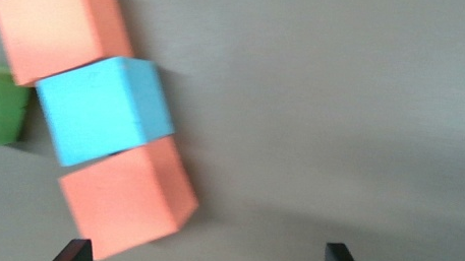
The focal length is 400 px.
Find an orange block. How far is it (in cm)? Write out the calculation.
Position in the image: (127, 197)
Edges: (75, 221), (188, 176)
Apparent size = √((188 - 75)² + (221 - 176)²) = 122 px
Physical size ≈ 8.4 cm
Distance = focal length · physical size / apparent size = 400 · 8.4 / 122 = 27.5 cm
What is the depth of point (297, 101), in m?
0.295
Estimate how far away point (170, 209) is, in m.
0.255
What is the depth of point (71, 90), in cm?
25.4
